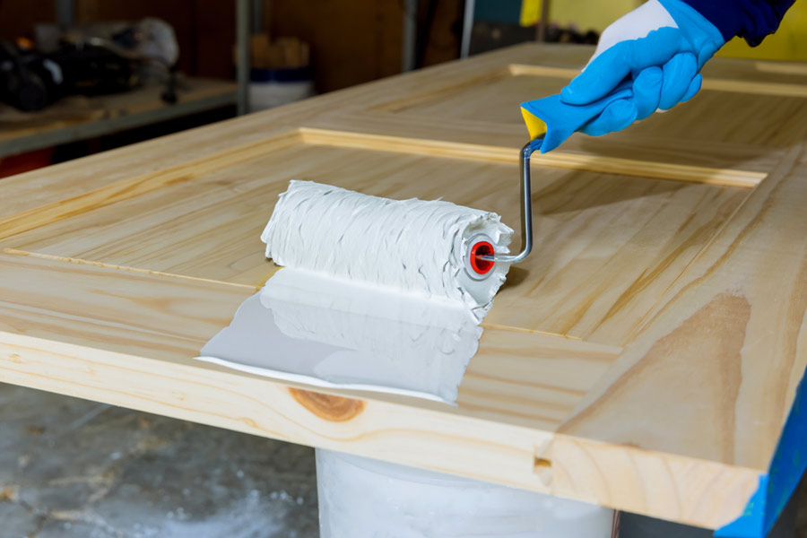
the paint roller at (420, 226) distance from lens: 1.051 m.
